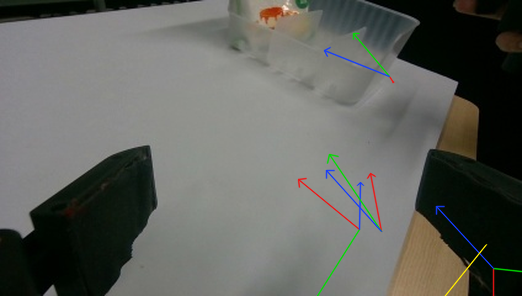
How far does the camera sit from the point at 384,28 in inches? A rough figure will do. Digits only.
15
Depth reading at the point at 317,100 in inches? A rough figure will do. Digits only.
13
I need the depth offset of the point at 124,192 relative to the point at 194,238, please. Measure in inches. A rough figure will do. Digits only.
-4
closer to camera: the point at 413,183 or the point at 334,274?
point at 334,274
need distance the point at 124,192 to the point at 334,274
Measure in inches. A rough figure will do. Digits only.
6
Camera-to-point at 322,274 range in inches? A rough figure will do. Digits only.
7
